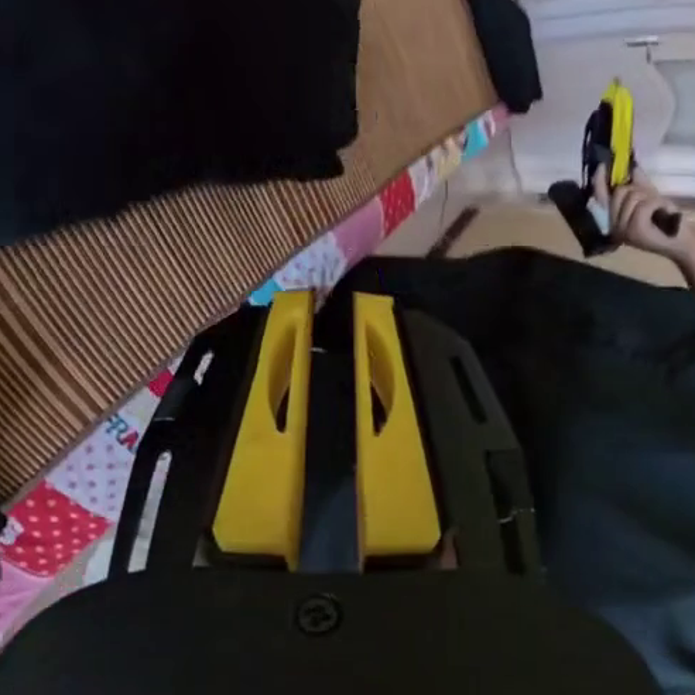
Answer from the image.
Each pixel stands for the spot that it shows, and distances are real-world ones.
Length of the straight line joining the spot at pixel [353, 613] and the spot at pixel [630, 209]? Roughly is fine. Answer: Approximately 458 millimeters.
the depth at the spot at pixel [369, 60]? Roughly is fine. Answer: Approximately 466 millimeters.
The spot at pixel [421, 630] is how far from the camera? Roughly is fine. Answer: Approximately 49 millimeters.
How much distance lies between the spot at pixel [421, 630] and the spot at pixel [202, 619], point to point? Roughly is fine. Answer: Approximately 31 millimeters.
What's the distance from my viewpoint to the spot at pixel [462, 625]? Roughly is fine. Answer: Approximately 49 millimeters.
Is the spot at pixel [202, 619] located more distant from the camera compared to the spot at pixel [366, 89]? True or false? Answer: False.
